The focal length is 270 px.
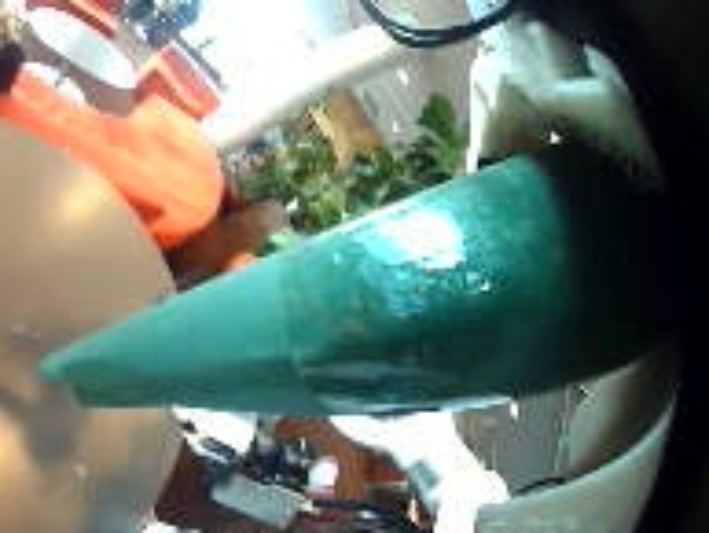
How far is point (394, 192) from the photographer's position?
2139 millimetres

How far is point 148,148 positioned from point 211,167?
0.893 m

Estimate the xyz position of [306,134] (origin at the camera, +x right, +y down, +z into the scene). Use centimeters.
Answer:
(-60.1, -217.1, 450.8)

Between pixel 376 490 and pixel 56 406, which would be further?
pixel 376 490

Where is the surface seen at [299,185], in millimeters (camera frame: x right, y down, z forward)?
(-422, -690, 2376)

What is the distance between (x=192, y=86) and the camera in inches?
102.68

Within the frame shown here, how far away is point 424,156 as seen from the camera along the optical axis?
186.5 cm

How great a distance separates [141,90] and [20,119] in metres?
2.666

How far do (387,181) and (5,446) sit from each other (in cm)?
235.9

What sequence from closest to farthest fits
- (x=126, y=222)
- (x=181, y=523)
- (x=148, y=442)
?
(x=148, y=442) → (x=126, y=222) → (x=181, y=523)

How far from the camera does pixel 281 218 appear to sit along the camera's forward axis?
200.01 inches

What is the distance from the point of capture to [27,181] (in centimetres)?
25.8

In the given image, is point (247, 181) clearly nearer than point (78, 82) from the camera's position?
No

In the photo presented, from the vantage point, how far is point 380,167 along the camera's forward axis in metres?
2.190

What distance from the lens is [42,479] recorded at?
12.4 cm

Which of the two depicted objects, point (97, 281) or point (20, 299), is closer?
point (20, 299)

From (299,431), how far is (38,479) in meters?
3.177

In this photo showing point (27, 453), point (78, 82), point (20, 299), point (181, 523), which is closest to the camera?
point (27, 453)

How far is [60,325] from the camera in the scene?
254 mm

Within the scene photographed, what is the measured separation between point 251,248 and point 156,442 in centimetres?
305.4

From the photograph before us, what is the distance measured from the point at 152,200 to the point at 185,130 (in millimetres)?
1705

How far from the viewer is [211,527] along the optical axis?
1115mm

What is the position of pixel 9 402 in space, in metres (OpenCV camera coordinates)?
(-0.415, 0.174, 0.124)
